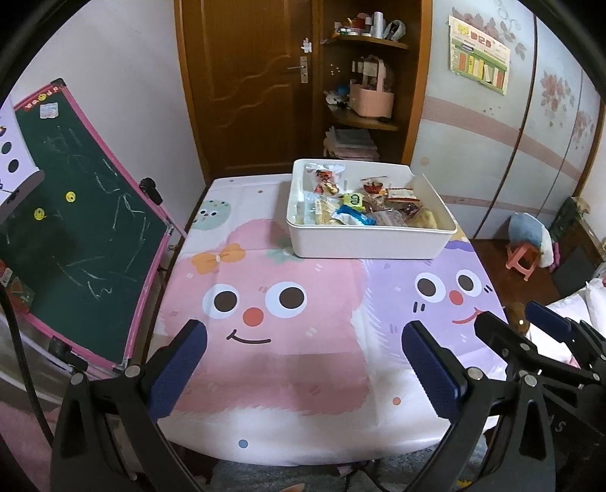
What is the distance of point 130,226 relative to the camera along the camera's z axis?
1.749 feet

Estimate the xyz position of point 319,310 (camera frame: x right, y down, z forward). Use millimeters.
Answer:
(28, 85, 364)

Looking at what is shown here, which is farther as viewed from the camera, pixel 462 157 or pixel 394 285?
pixel 462 157

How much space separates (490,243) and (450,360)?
196.2 cm

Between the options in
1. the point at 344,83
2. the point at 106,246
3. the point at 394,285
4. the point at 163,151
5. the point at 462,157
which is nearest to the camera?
the point at 394,285

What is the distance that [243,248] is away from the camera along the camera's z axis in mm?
455

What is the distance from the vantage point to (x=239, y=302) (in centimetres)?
37.5

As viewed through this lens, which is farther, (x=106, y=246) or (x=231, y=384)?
(x=106, y=246)

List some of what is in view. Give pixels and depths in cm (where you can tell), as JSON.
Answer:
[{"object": "cartoon cloth", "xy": [288, 371], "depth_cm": 29.9}, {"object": "green chalkboard", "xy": [76, 242]}, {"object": "white plastic bin", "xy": [364, 242], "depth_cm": 39.0}, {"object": "wooden door", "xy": [246, 83], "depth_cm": 117.0}]

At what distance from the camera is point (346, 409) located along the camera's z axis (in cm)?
25.9

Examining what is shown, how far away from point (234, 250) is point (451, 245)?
0.477 m

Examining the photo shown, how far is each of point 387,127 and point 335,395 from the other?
107.4 cm

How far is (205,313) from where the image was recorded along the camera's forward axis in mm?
359

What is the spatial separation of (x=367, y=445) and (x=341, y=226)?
0.329 metres

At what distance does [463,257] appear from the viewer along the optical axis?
0.429m

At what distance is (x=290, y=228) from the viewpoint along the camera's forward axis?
373 millimetres

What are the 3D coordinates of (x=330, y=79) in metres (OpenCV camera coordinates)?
(0.184, -1.124, 1.156)

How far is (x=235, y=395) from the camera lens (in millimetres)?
272
